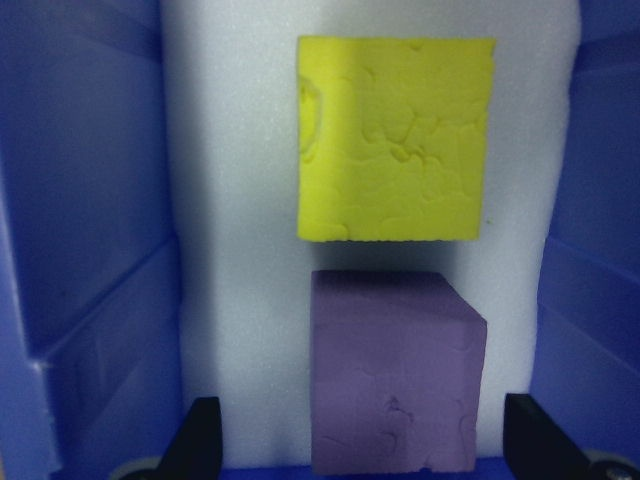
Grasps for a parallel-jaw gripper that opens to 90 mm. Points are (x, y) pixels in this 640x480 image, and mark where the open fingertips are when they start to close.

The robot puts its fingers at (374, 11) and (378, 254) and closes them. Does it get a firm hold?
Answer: Yes

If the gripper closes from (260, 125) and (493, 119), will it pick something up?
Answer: Yes

